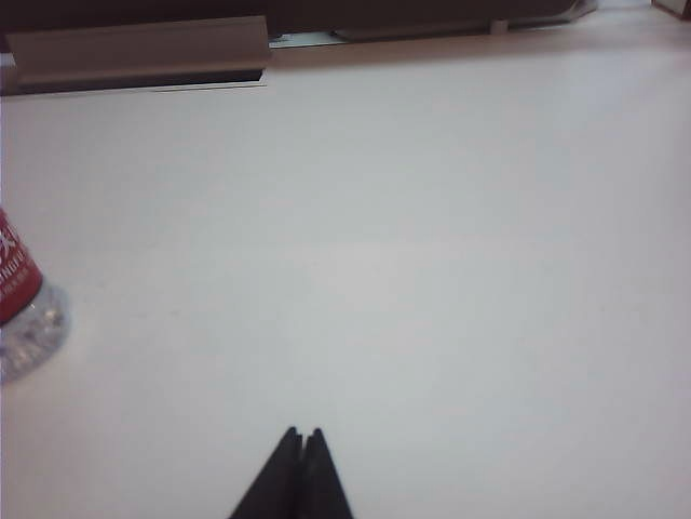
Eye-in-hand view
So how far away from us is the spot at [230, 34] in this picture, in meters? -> 0.677 meters
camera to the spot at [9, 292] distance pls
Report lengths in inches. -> 9.2 inches
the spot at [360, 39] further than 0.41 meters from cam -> yes
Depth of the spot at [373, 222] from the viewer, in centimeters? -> 35.6 centimeters
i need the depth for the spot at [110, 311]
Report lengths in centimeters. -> 30.4 centimeters
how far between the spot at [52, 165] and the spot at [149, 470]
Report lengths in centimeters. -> 37.4 centimeters
